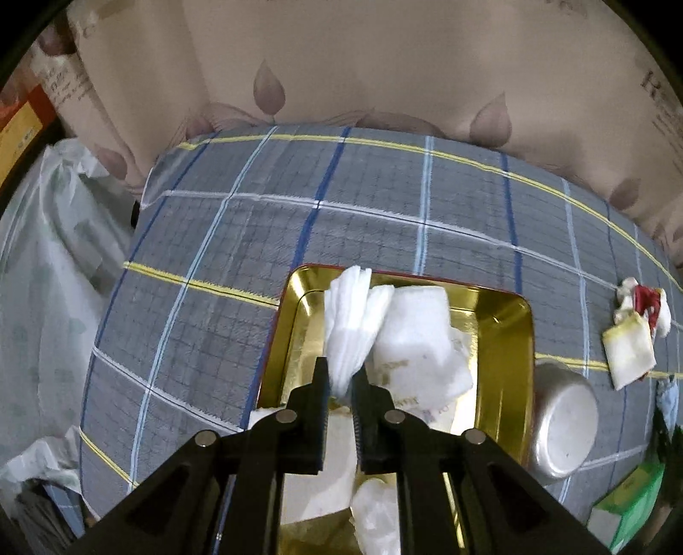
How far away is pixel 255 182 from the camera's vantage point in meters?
0.265

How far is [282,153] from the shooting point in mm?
281

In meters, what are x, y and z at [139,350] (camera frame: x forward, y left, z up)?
(0.199, 0.193, -0.056)

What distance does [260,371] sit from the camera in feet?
0.629

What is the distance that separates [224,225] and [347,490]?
0.846ft

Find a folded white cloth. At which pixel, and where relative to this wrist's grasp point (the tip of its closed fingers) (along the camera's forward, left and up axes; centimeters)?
(351, 318), offset (-0.7, -0.7, 2.3)

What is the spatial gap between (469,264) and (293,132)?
0.270 m

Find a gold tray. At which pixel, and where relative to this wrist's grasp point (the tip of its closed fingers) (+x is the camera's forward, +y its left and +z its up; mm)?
(510, 337), offset (37, -133, 2)

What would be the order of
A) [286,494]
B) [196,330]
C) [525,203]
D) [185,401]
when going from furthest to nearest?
[525,203]
[196,330]
[185,401]
[286,494]

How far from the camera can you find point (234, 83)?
0.249 meters

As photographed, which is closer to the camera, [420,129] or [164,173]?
[420,129]

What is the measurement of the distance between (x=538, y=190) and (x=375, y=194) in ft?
0.723

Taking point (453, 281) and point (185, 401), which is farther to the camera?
point (185, 401)

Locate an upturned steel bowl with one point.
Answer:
(561, 429)

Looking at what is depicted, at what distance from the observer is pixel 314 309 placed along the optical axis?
202 millimetres

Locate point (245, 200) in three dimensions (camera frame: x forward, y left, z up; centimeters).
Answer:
(25.6, 9.8, 10.0)

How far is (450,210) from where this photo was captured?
9.33 inches

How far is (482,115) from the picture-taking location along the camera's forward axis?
0.728ft

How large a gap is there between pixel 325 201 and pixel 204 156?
210 mm

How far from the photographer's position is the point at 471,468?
50mm
